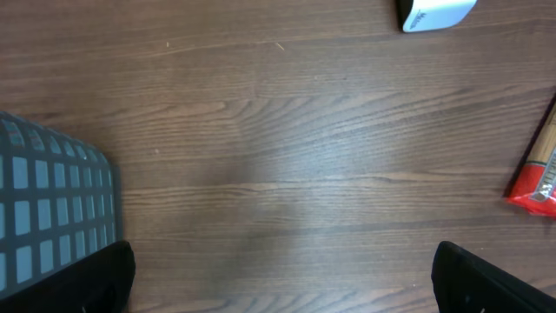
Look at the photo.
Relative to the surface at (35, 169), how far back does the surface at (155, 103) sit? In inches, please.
7.3 inches
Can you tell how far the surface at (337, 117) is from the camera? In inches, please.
16.6 inches
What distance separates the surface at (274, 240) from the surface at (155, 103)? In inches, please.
10.7 inches
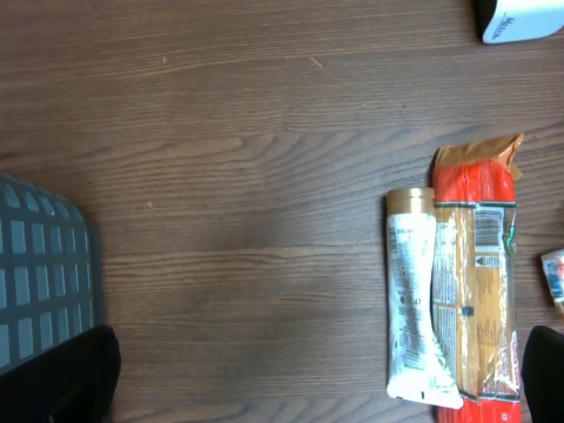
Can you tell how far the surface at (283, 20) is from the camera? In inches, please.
17.3 inches
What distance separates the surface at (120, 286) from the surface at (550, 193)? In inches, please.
18.9 inches
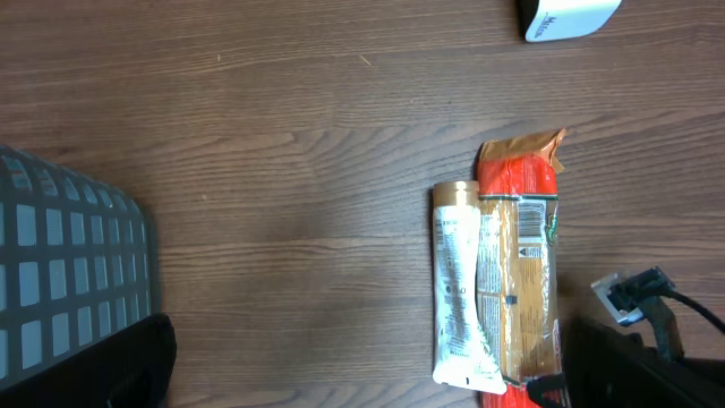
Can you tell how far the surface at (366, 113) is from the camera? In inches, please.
16.8 inches
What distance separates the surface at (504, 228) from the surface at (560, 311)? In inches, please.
5.0 inches
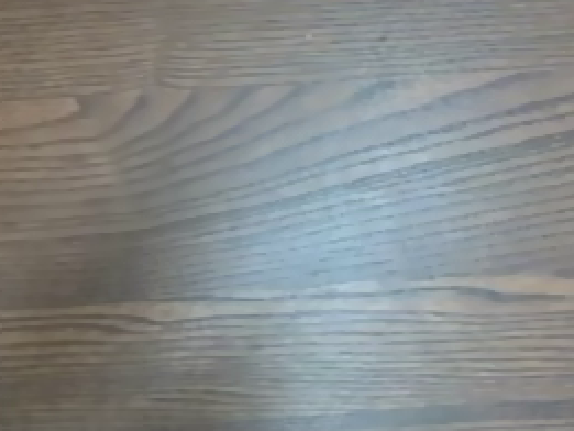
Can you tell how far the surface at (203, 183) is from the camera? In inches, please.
16.4 inches
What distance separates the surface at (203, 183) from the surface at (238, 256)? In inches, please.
1.9 inches
